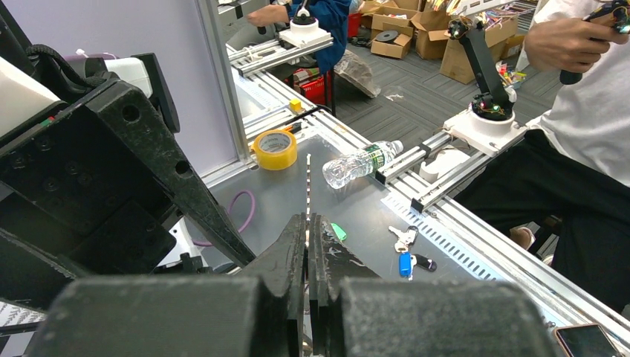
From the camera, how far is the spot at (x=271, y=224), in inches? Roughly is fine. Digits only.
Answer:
27
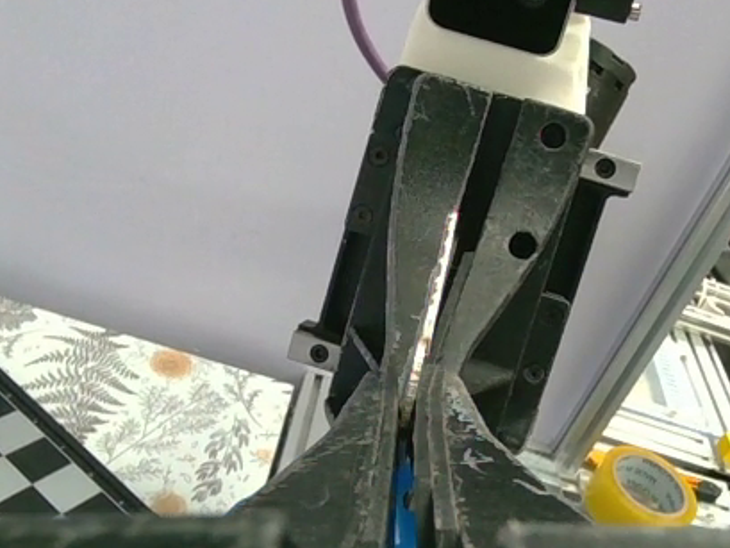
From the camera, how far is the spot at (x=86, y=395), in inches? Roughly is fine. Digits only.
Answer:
28
